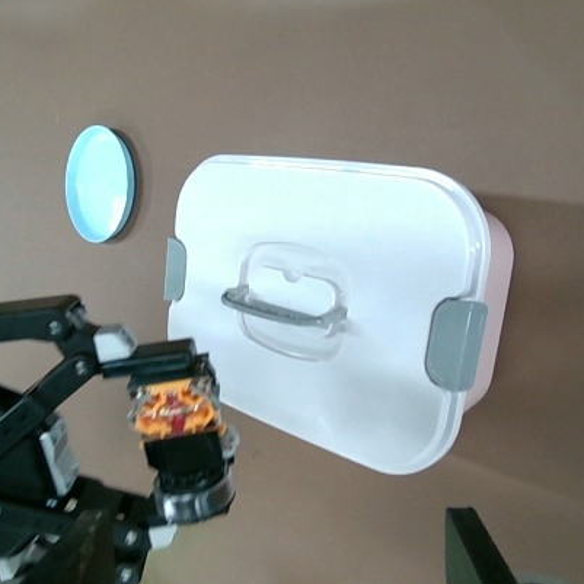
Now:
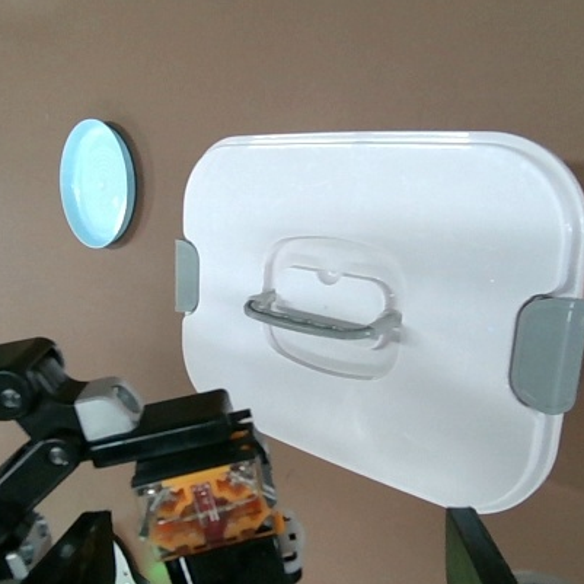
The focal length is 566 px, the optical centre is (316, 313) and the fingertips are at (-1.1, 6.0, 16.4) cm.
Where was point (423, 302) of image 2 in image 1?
[363, 299]
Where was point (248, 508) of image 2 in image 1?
[200, 410]
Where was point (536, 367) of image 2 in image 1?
[445, 354]
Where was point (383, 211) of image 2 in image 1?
[337, 225]
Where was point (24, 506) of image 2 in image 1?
[54, 401]
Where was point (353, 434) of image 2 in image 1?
[304, 407]
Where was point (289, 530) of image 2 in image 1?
[229, 435]
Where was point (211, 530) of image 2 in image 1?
[176, 424]
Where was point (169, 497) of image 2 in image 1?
[150, 399]
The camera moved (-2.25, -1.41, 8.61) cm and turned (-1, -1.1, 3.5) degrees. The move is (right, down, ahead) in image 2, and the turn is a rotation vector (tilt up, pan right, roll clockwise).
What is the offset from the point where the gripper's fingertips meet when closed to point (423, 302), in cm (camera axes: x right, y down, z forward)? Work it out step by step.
Match in image 1: (363, 299)
Lens distortion: small
Without the rotation = (363, 299) rotated by (1, 1.1, -3.5) degrees = (373, 286)
Disparity in x = 373 − 423 = -50 px
Pixels from centre = 373 − 316 = 57 px
Depth = (focal length × move right − pixels from centre × move ahead) / disparity = (566 × (-2.25) − 57 × 8.61) / (-50) = (-1273.5 − 490.77) / (-50) = -1764.27 / (-50) = 35.3 cm
Right of the camera = (x − centre x) × depth / focal length = (423 − 316) × 35.3 / 566 = 6.7 cm
Down from the camera = (y − centre y) × depth / focal length = (302 − 313) × 35.3 / 566 = -0.7 cm
Offset = (right, down, depth) − fingertips = (6.7, -0.7, 35.3) − (-1.1, 6.0, 16.4) = (7.8, -6.7, 18.9) cm
Between the fingers? no
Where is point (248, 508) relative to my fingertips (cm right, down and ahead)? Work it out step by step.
Match in image 1: (200, 410)
Lens distortion: small
Without the rotation = (200, 410) rotated by (1, 1.1, -3.5) degrees = (217, 406)
Disparity in y = 406 − 508 = -102 px
Pixels from centre = 406 − 313 = 93 px
Depth = (focal length × move down − pixels from centre × move ahead) / disparity = (566 × (-1.41) − 93 × 8.61) / (-102) = (-798.06 − 800.73) / (-102) = -1598.79 / (-102) = 15.7 cm
Right of the camera = (x − centre x) × depth / focal length = (248 − 316) × 15.7 / 566 = -1.9 cm
Down from the camera = (y − centre y) × depth / focal length = (508 − 313) × 15.7 / 566 = 5.4 cm
Offset = (right, down, depth) − fingertips = (-1.9, 5.4, 15.7) − (-1.1, 6.0, 16.4) = (-0.8, -0.6, -0.7) cm
Between the fingers? yes
